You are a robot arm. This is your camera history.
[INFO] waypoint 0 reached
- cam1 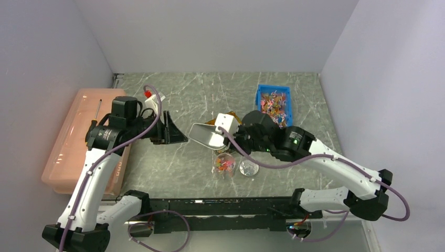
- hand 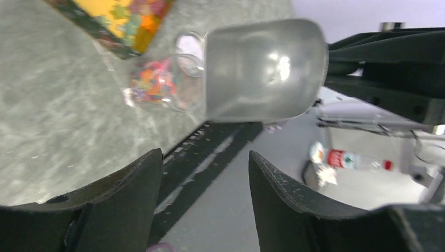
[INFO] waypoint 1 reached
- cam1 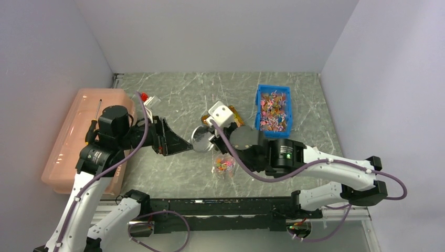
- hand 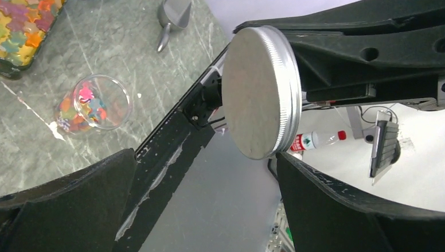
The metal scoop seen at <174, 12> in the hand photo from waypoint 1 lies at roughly 60 cm from the camera.
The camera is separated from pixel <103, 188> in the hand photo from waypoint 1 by 11 cm.
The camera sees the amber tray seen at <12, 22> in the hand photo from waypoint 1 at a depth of 36 cm.
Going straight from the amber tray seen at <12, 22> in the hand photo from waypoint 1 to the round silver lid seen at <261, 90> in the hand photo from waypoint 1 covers 43 cm.
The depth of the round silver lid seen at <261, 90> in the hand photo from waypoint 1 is 14 cm.
